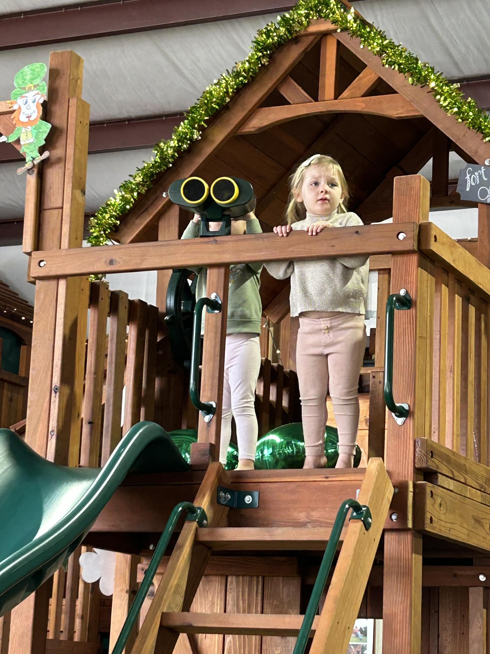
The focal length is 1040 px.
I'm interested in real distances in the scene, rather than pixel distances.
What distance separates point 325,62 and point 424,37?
2.54m

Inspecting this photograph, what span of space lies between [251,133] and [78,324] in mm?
1560

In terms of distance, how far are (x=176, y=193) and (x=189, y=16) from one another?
12.1ft

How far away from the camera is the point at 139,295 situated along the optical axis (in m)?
11.4

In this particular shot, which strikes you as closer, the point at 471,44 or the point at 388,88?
the point at 388,88

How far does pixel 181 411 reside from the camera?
5017 millimetres

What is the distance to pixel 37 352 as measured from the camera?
393cm

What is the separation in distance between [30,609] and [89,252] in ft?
4.24

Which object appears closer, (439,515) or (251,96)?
(439,515)

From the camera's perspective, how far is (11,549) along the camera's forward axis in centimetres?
330

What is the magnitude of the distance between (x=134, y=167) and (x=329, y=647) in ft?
23.7

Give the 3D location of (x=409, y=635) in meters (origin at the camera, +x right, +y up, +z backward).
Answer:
(0.49, -0.92, -3.08)

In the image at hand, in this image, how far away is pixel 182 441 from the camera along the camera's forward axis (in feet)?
14.7

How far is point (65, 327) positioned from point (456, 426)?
149cm

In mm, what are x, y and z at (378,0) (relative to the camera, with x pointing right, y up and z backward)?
(890, 2171, -6875)

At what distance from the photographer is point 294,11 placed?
16.0ft

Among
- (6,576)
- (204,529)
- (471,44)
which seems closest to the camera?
(6,576)

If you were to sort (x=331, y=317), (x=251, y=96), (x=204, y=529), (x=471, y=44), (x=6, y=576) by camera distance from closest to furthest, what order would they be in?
(x=6, y=576)
(x=204, y=529)
(x=331, y=317)
(x=251, y=96)
(x=471, y=44)

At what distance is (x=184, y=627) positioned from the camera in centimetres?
296

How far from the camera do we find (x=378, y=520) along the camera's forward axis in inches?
122

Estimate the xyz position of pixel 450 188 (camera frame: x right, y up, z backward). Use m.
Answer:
(1.85, 1.25, -9.32)

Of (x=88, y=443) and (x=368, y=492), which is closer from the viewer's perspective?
(x=368, y=492)

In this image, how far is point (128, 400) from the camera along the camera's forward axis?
14.3 feet
